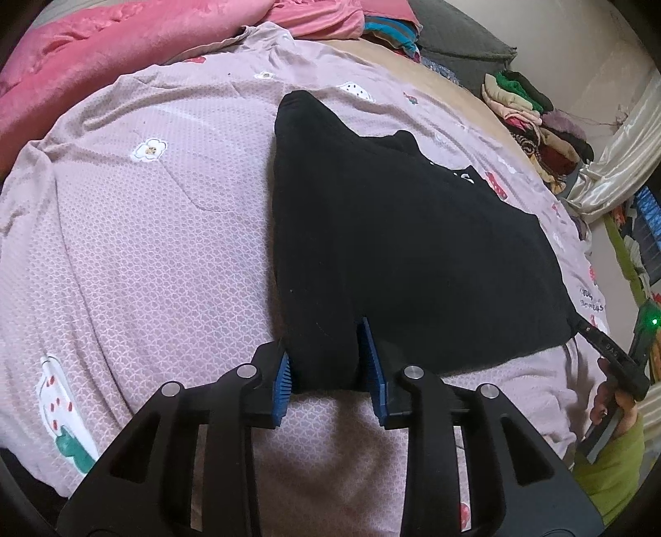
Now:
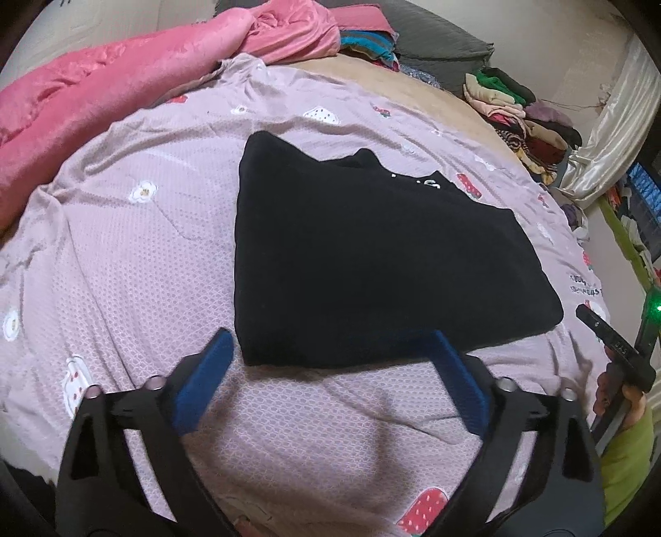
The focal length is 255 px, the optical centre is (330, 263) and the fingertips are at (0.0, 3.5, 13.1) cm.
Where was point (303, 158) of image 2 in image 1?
[344, 130]
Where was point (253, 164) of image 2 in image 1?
[292, 126]
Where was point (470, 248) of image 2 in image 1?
[505, 252]
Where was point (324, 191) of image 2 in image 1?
[368, 169]
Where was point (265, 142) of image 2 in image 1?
[306, 104]
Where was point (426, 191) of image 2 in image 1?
[463, 185]
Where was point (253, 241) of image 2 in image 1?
[295, 217]
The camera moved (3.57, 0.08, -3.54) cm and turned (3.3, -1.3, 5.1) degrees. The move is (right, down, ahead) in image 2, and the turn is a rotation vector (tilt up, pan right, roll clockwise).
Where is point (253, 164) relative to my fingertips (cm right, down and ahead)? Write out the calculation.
Match in image 1: (292, 126)
Lens distortion: large, but it mostly cancels out here
Without the rotation = (292, 126) rotated by (-3.3, 1.3, -5.1) degrees = (288, 148)
Disparity in x = 288 - 253 = 35 px
Pixels from centre = 288 - 330 = -42 px
Depth = (focal length * move right - pixels from centre * move ahead) / disparity = (255 * 3.57 - (-42) * (-3.54)) / 35 = (910.35 - 148.68) / 35 = 761.67 / 35 = 21.8 cm
Right of the camera ≈ -7.2 cm
Down from the camera ≈ -9.2 cm
From the fingertips = (right, down, depth) - fingertips = (-7.2, -9.2, 21.8) - (0.0, 3.5, 13.1) = (-7.2, -12.7, 8.7) cm
Is that point where the fingertips would close? no
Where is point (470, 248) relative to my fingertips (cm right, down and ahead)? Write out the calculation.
Match in image 1: (505, 252)
Lens distortion: too large to triangulate
Estimated depth ≈ 27.1 cm
Right of the camera ≈ 16.7 cm
Down from the camera ≈ -1.7 cm
From the fingertips = (right, down, depth) - fingertips = (16.7, -1.7, 27.1) - (0.0, 3.5, 13.1) = (16.7, -5.2, 14.0) cm
Is that point where the fingertips would close? no
